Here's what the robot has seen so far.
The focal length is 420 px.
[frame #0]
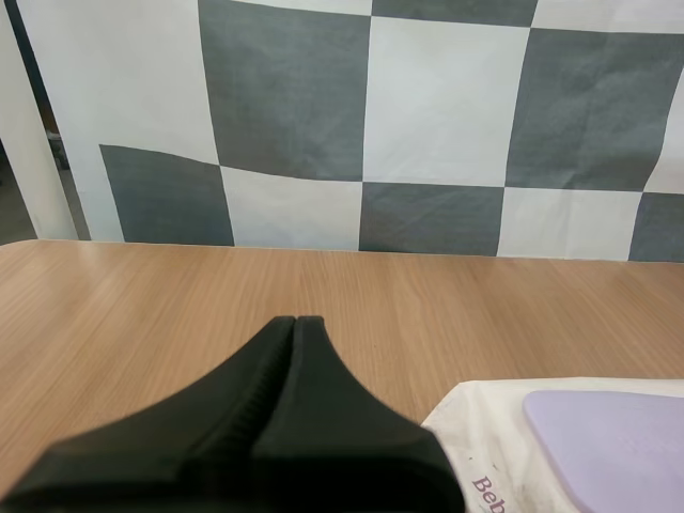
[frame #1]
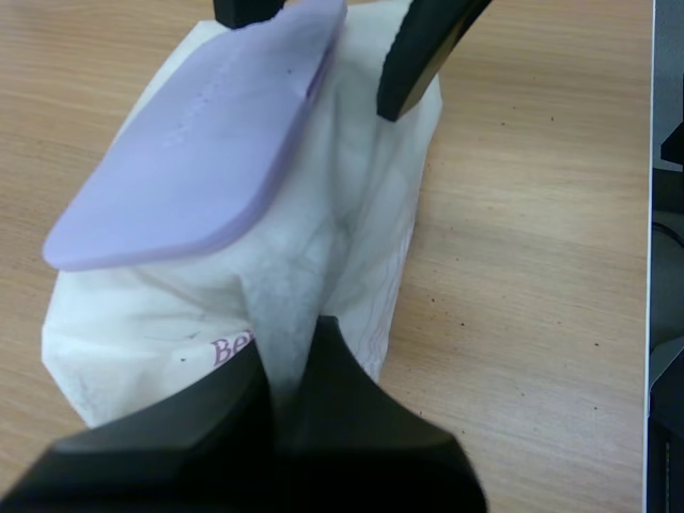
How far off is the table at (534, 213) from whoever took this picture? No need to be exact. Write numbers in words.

one hundred ninety-six millimetres

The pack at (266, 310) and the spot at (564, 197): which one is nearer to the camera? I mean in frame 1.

the pack at (266, 310)

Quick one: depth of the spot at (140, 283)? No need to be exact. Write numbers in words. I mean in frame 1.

one hundred five millimetres

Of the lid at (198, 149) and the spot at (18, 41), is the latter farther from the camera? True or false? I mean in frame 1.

true

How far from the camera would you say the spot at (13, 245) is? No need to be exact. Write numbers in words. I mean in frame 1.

two hundred fifteen millimetres

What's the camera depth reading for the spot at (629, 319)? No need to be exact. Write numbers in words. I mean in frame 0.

three hundred seventy-eight millimetres

